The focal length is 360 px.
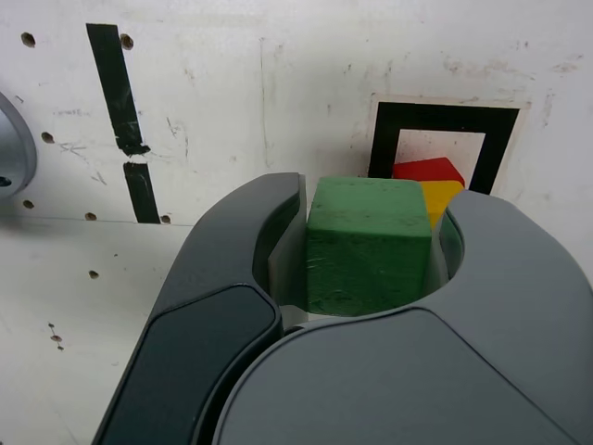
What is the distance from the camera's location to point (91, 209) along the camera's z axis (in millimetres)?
303

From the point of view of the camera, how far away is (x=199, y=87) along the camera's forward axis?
24.7cm

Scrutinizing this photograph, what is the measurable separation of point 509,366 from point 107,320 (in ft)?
1.325

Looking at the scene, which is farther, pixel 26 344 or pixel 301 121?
pixel 26 344

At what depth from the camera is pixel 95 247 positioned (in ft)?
1.069

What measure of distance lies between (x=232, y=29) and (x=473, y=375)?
0.235m

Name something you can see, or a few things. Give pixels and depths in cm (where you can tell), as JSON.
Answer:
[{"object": "red cube", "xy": [424, 170], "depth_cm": 25.8}, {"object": "yellow cube", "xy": [442, 196]}]

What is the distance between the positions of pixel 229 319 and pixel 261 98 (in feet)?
0.683

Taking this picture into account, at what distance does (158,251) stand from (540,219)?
32.6cm

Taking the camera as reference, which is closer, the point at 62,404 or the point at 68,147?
the point at 68,147

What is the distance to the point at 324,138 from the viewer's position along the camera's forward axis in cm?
26.3

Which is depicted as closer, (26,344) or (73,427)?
(26,344)

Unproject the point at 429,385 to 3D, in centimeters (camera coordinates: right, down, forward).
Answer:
(2.0, 2.4, 5.4)

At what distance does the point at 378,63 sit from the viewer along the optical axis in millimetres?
235

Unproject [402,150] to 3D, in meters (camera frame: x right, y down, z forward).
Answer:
(0.080, -0.053, 0.266)

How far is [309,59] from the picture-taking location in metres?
0.235

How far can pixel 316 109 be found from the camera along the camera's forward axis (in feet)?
0.828

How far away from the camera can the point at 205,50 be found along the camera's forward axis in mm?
234
